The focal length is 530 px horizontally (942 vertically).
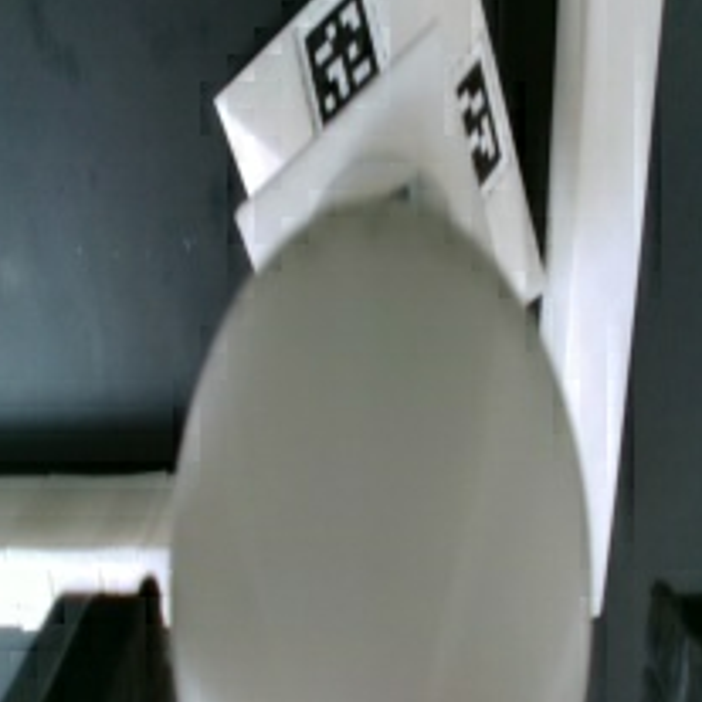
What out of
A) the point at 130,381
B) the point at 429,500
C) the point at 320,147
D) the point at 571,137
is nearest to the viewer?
the point at 429,500

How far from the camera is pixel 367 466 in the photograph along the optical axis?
0.060m

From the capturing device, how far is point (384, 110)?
0.406 feet

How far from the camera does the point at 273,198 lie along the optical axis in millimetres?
132

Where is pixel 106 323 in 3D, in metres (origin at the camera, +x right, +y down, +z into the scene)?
(-0.095, -0.006, 0.214)

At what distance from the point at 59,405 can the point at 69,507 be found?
0.081ft

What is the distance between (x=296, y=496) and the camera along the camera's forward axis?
0.061 meters

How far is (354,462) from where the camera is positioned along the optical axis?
60mm

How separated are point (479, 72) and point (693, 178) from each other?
0.083 m

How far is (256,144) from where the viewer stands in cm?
17.9

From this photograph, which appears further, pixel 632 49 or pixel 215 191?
pixel 215 191

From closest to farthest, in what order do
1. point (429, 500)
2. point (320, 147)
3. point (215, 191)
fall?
point (429, 500)
point (320, 147)
point (215, 191)

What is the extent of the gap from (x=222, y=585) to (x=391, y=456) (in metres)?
0.021

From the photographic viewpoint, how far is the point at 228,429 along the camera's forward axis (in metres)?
0.065

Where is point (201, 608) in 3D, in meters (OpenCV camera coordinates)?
(-0.017, 0.017, 0.064)

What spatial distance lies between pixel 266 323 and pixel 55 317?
0.599 ft

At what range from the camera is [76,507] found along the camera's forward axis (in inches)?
8.51

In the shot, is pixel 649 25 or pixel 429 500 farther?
pixel 649 25

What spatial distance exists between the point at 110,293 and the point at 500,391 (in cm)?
18.5

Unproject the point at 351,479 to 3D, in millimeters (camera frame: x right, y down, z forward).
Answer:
(0, 8, 60)

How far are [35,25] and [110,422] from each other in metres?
0.088

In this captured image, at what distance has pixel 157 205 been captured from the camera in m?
0.201
